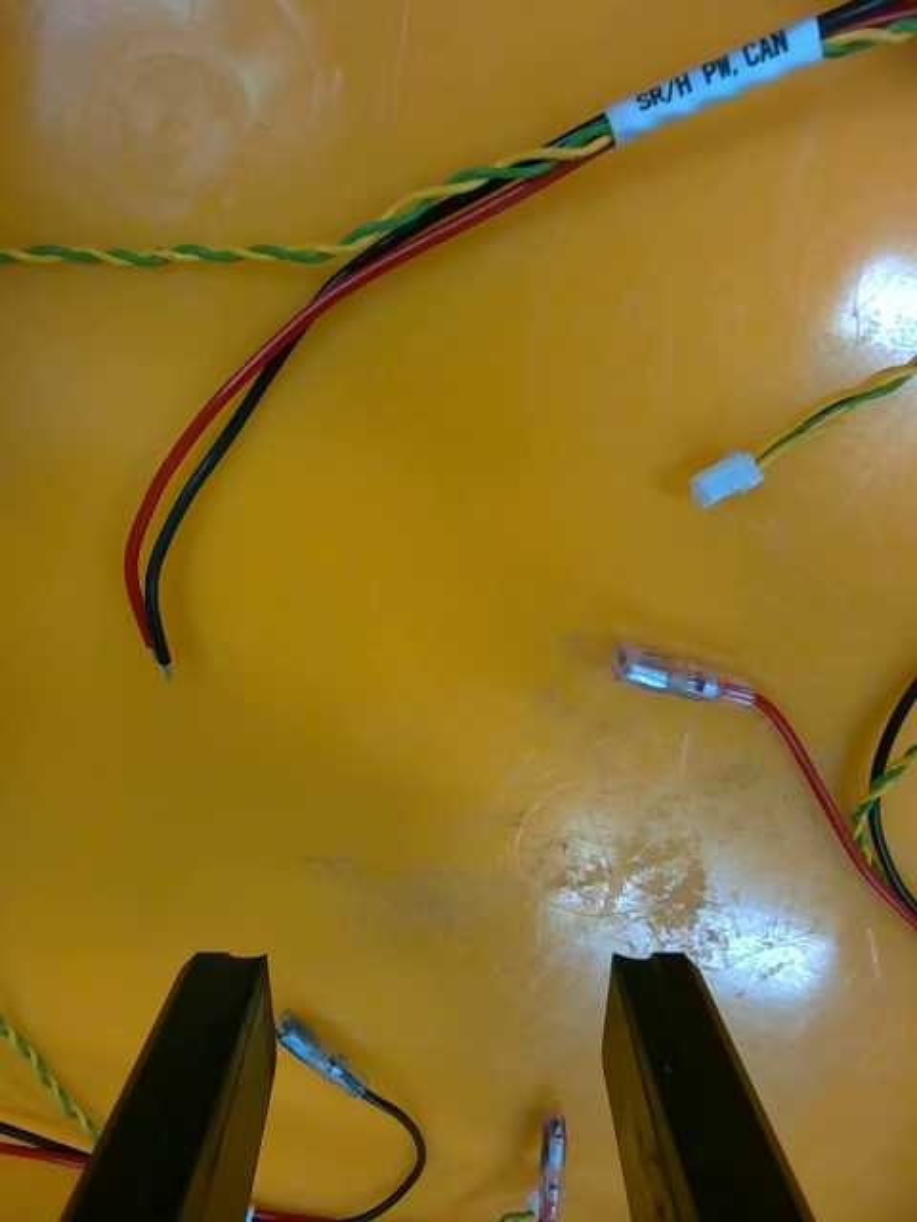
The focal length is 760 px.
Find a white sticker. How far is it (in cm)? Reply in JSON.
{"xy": [772, 58], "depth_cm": 9.1}
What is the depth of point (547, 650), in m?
0.12
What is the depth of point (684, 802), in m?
0.13
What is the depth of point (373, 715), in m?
0.13
